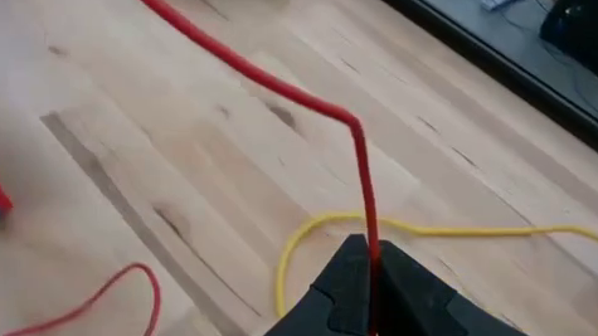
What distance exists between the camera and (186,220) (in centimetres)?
24.6

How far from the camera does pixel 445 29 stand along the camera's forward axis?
424 millimetres

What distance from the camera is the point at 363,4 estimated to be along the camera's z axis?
0.447 m

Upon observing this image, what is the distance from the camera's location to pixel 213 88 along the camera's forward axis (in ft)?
1.053

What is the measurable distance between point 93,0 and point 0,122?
14.7 centimetres

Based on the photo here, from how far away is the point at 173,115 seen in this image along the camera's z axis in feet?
0.975

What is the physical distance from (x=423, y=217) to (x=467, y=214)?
0.037 meters

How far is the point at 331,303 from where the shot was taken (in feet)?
0.221

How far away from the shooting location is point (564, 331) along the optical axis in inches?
9.44

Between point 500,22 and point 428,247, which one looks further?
point 500,22

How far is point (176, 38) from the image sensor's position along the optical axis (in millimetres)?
351

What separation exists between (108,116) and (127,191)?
65mm

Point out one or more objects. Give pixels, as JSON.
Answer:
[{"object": "red cord", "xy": [244, 71]}, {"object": "yellow cord", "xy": [457, 232]}]

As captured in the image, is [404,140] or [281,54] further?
[281,54]

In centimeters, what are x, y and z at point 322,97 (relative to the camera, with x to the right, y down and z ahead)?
(2.1, -5.8, 33.8)

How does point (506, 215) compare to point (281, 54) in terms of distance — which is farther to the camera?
point (281, 54)

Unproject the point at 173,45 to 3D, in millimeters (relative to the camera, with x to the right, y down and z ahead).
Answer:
(-101, -99, 344)

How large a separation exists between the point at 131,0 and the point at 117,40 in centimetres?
5.9
